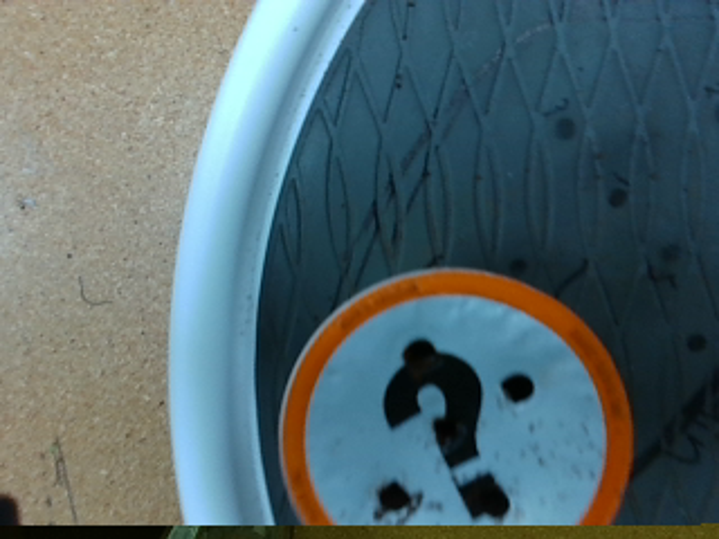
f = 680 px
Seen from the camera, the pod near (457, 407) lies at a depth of 10.2 centimetres.
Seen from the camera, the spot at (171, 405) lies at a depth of 13.7 centimetres.
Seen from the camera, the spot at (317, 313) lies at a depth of 14.4 centimetres.
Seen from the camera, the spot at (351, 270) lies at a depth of 14.2 centimetres.
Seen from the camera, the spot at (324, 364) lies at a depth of 10.0 centimetres.
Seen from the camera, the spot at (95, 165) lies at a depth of 32.2 centimetres.
